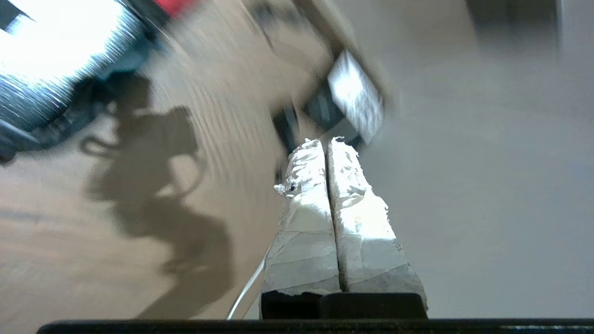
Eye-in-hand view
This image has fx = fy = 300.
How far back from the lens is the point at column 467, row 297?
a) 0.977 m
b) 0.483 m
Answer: b
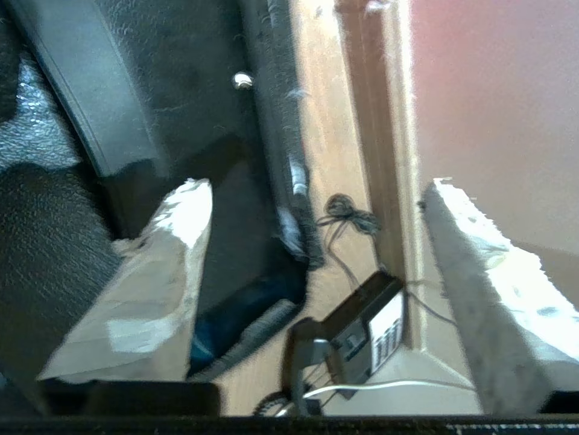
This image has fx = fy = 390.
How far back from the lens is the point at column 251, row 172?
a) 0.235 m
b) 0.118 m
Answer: a
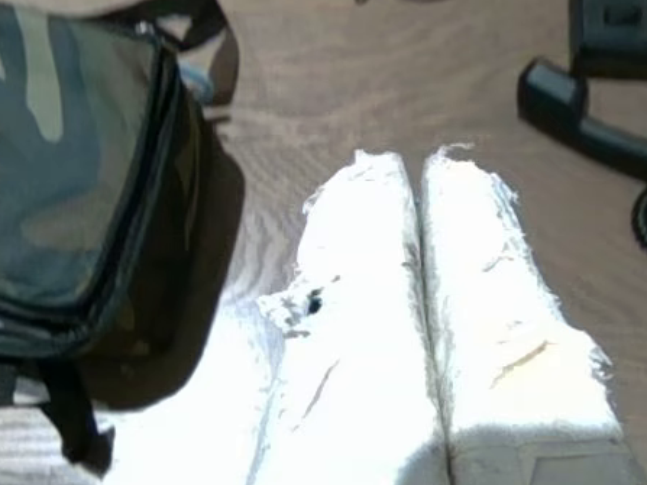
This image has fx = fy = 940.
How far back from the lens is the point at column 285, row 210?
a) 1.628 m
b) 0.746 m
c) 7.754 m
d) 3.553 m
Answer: b
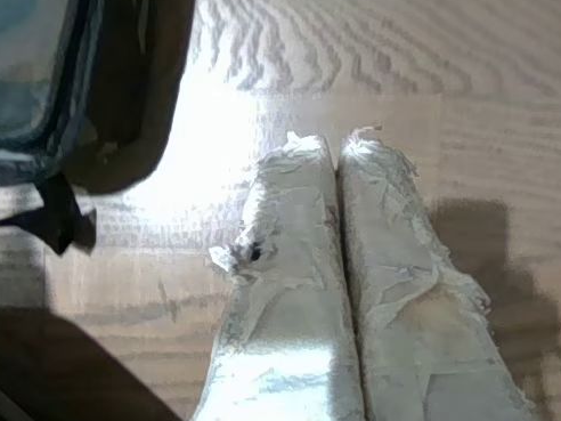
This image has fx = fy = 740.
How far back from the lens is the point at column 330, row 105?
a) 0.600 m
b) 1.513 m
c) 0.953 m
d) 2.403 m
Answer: a
